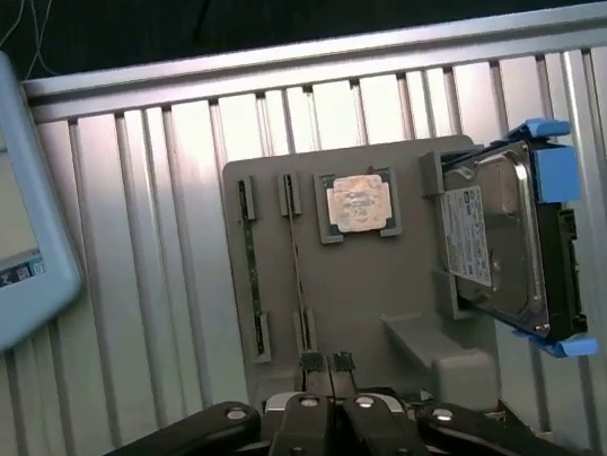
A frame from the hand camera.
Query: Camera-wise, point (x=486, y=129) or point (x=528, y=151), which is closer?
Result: Point (x=528, y=151)
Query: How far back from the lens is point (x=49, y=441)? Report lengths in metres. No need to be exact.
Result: Approx. 0.37 m
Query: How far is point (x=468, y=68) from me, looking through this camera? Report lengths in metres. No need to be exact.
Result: Approx. 0.37 m
